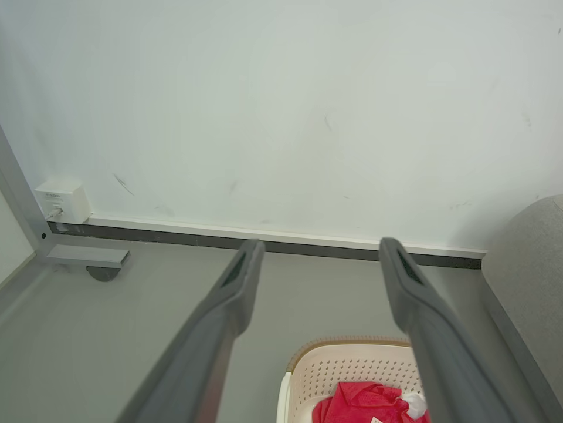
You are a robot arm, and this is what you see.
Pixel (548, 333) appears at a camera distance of 42.7 cm.
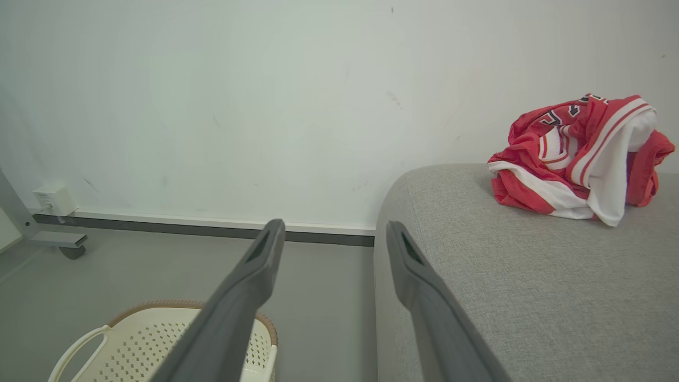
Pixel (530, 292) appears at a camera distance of 22.5 cm.
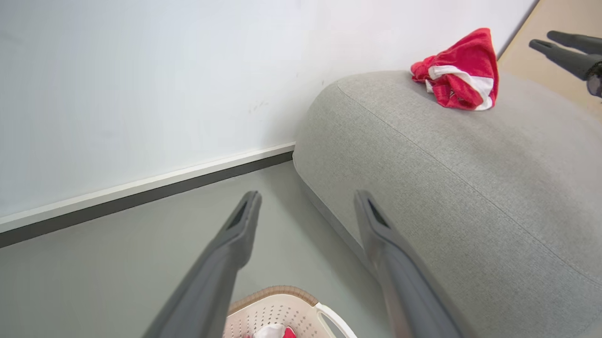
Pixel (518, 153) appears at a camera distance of 32.4 cm.
